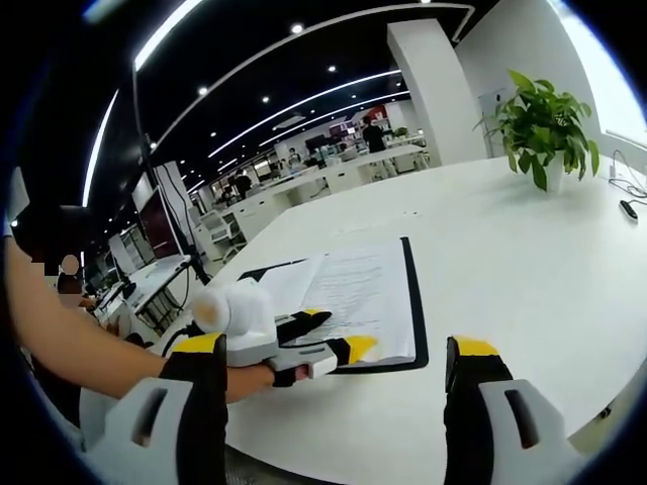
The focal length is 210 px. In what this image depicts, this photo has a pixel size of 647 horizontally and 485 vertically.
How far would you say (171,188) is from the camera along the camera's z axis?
12.126 feet

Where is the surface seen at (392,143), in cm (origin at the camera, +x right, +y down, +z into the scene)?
(141.6, -243.5, 443.7)

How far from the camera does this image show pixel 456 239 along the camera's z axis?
0.381 m

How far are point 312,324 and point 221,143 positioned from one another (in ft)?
20.366

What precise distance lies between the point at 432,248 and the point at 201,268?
796 millimetres

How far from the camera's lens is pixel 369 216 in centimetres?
66.8

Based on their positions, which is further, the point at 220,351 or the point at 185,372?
the point at 220,351

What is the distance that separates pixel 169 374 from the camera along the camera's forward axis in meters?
0.078

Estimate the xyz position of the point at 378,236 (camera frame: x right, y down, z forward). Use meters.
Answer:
(0.115, -0.027, 0.522)

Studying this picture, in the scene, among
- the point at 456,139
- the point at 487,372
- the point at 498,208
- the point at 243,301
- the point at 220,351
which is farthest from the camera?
the point at 456,139

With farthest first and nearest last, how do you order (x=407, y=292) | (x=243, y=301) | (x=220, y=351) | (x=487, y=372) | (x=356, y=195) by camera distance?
(x=356, y=195), (x=407, y=292), (x=243, y=301), (x=220, y=351), (x=487, y=372)

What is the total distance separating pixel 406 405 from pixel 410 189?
2.534ft

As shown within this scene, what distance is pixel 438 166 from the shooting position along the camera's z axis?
2.497 meters

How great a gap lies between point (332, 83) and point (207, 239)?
173.06 inches

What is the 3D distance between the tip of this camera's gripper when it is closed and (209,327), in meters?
0.102

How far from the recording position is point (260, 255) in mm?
723

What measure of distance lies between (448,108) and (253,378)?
3020 millimetres

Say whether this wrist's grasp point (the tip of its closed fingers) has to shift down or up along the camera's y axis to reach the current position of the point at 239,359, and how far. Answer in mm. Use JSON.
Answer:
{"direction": "down", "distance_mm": 33}

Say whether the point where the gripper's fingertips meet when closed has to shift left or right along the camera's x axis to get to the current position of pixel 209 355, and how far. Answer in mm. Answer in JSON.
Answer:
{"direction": "left", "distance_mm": 81}

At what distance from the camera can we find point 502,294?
224 millimetres

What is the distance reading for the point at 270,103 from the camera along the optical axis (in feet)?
13.151

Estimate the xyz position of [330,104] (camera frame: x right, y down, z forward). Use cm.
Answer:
(-6.3, -420.6, 524.1)

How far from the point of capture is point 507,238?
0.311 metres

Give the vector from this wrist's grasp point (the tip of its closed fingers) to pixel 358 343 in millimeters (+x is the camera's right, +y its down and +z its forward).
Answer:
(25, 45, 97)

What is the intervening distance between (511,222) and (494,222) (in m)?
0.042

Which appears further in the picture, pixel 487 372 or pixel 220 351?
pixel 220 351

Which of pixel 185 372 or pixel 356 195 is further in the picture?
pixel 356 195
